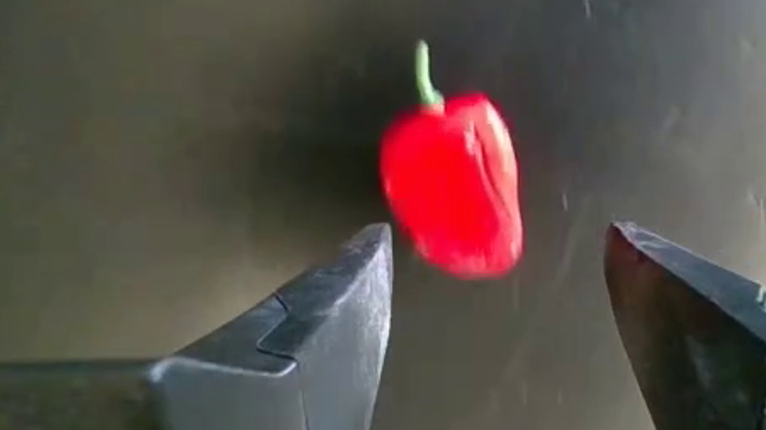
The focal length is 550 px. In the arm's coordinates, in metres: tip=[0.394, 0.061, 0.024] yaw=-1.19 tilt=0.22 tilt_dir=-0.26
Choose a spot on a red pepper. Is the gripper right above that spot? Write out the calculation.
Red pepper: pixel (454, 182)
Spot straight below the gripper: (500, 234)
Gap right in the picture ≈ -0.010 m
Gap up in the picture ≈ 0.012 m
Picture right, in the arm's axes = (cos(yaw), sin(yaw)) = (cos(-1.19), sin(-1.19)) = (0.372, -0.928)
Picture up, in the arm's axes = (-sin(yaw), cos(yaw)) = (0.928, 0.372)
Move = gap right * picture right + gap up * picture up = -0.010 * (0.372, -0.928) + 0.012 * (0.928, 0.372) = (0.007, 0.014) m
Goal = tip + move = (0.394, 0.061) + (0.007, 0.014) = (0.401, 0.075) m
Distance to move = sqrt(0.007^2 + 0.014^2) = 0.016 m
Lined up (within 0.02 m)? 0.016 < 0.02, so yes
